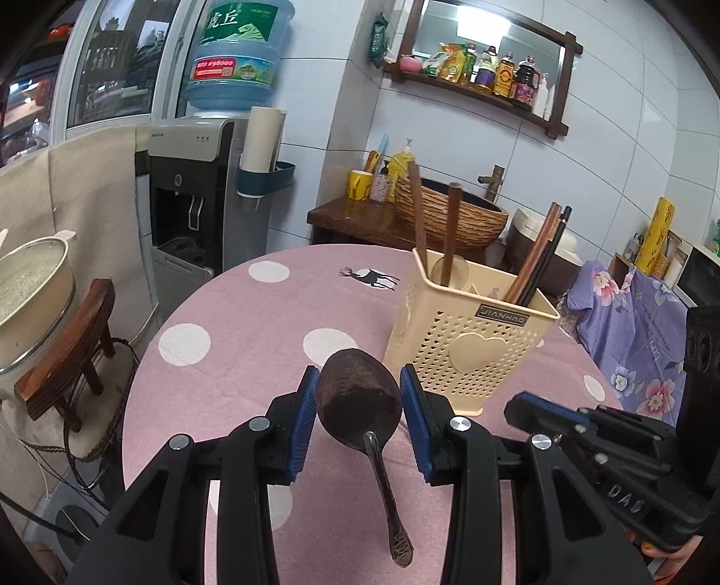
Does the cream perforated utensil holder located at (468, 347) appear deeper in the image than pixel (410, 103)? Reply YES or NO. NO
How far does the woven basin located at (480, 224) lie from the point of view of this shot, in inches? 27.1 inches
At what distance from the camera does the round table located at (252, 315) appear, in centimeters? 34.7 centimeters
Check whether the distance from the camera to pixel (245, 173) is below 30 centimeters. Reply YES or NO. NO
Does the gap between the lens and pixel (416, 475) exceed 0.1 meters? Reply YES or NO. YES
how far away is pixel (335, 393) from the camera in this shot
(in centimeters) 10.0 centimeters
